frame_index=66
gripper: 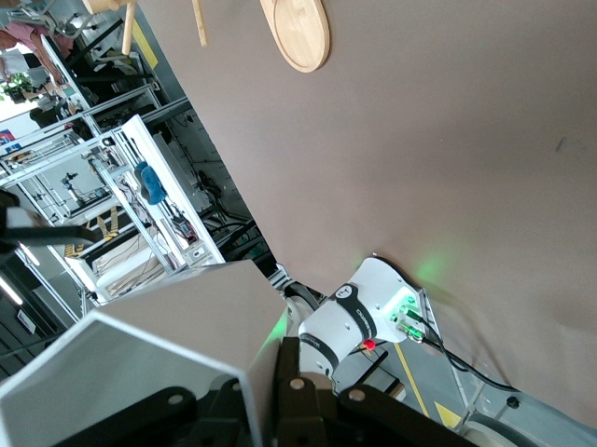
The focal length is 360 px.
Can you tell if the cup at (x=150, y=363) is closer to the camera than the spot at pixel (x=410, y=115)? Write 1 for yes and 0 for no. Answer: 1
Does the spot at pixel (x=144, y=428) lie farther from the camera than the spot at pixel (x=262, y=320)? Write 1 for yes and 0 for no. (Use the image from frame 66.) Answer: 0
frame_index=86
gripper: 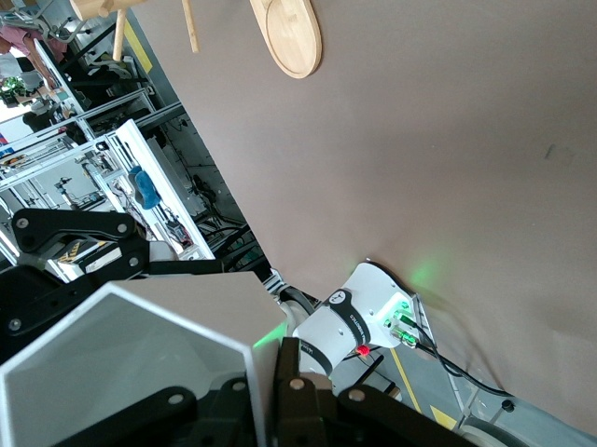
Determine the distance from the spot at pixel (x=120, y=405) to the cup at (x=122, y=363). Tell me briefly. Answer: Straight line: 0.8 inches.
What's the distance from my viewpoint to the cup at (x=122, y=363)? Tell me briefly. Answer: Roughly 6.8 inches from the viewpoint.
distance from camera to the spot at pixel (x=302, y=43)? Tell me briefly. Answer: I'd estimate 23.8 inches.
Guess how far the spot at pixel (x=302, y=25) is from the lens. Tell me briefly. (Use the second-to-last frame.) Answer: Maybe 23.7 inches.
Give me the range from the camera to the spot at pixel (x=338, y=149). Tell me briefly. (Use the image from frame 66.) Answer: About 28.8 inches from the camera.
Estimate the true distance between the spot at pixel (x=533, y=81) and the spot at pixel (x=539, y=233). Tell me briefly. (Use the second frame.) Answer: Somewhere around 7.9 inches.
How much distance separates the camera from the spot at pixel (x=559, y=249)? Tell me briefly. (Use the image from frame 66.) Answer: Approximately 18.5 inches.
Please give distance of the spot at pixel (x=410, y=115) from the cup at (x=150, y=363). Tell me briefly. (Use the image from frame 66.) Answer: About 19.6 inches, straight-line.
